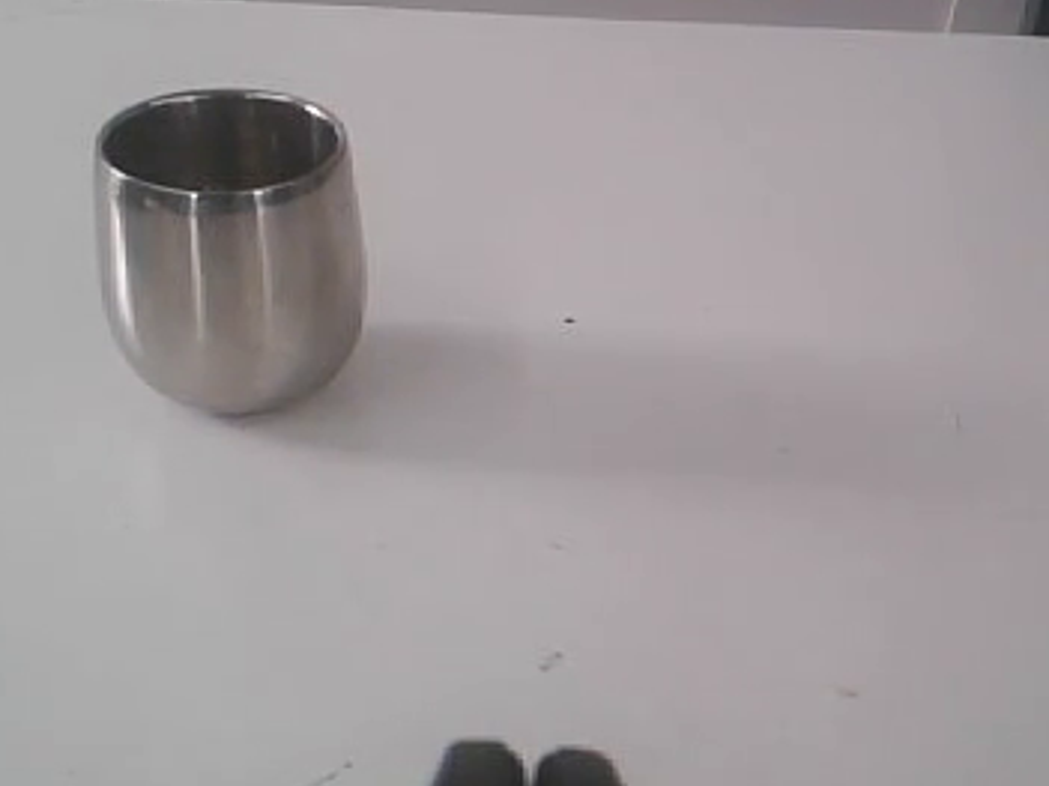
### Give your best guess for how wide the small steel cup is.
7.2 cm

